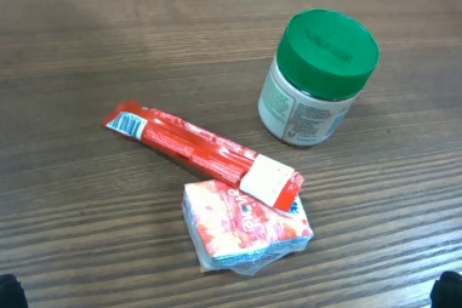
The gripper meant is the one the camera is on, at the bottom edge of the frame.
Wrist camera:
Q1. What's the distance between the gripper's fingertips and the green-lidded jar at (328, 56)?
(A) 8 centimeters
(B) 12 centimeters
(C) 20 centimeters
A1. C

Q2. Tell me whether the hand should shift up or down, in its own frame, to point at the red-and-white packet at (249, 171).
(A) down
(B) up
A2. A

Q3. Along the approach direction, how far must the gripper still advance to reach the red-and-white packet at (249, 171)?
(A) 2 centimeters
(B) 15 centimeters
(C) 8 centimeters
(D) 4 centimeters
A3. B

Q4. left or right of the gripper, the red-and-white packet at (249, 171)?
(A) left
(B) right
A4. B

